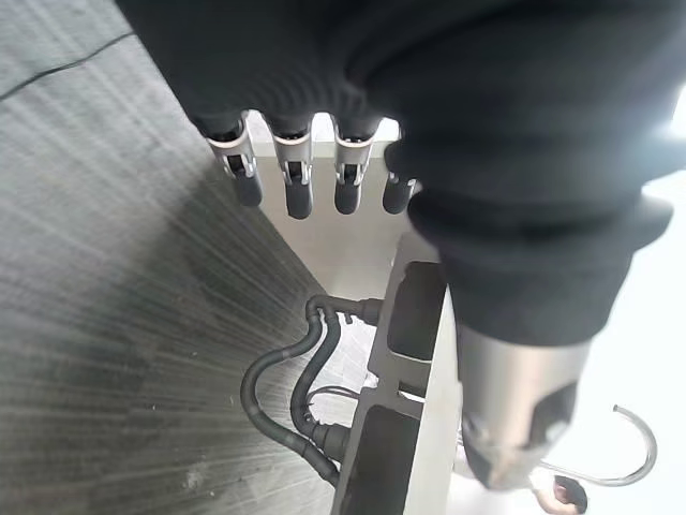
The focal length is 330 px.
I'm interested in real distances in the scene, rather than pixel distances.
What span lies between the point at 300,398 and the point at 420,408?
337 mm

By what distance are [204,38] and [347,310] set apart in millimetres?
900

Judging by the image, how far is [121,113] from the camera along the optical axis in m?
0.711

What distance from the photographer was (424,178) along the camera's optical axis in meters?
0.060

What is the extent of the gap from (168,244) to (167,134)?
265 mm

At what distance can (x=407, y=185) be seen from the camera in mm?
148

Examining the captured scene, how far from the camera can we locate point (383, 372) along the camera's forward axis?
706mm

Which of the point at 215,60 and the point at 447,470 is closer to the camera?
the point at 215,60

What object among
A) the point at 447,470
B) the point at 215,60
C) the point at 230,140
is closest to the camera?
the point at 215,60

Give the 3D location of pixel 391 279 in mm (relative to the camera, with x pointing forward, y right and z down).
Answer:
(786, 98, 11)

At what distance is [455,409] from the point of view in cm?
54.9

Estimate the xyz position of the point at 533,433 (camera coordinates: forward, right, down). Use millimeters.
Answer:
(65, 36, 31)

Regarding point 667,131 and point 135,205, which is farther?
point 135,205

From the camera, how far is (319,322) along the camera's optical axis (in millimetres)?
968

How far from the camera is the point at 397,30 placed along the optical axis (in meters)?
0.050

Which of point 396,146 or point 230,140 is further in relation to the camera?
point 230,140

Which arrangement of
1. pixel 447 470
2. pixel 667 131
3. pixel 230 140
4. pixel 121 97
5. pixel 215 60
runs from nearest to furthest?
pixel 667 131, pixel 215 60, pixel 230 140, pixel 447 470, pixel 121 97

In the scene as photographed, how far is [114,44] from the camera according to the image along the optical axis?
68.0cm

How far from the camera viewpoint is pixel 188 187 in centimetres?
88.6

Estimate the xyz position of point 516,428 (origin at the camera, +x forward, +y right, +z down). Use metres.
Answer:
(0.065, 0.032, 0.030)

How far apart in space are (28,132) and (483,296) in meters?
0.812

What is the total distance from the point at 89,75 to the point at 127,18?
822 mm

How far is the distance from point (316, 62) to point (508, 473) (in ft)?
0.304
